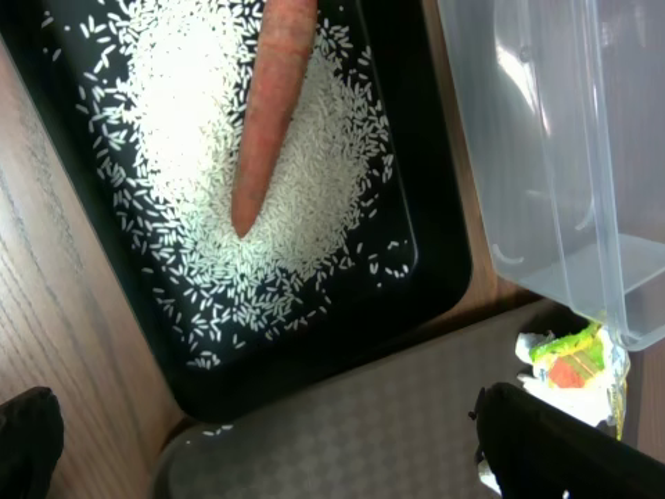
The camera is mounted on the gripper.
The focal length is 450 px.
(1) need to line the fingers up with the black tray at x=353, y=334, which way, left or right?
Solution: right
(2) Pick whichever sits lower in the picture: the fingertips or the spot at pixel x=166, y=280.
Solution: the fingertips
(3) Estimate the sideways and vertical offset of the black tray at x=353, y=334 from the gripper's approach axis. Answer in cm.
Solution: 5.6 to the right, 10.2 down
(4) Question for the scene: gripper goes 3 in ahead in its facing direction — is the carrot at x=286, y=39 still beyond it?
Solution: yes
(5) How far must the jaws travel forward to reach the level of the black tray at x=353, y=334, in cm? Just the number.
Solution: 16.4
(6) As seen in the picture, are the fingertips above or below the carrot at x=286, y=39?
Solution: below
